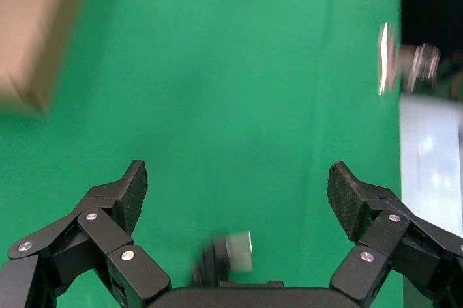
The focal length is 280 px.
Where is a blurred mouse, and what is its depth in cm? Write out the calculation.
Location: (225, 257)
Edges: (197, 260), (251, 258)
Apparent span = sqrt((251 - 197)^2 + (260 - 258)^2) = 54 px
Physical span ≈ 5.3 cm
Depth = focal length * physical span / apparent span = 280 * 5.3 / 54 = 27.5 cm
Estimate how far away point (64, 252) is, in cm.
9.8
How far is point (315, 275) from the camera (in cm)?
28.4
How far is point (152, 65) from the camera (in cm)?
31.7
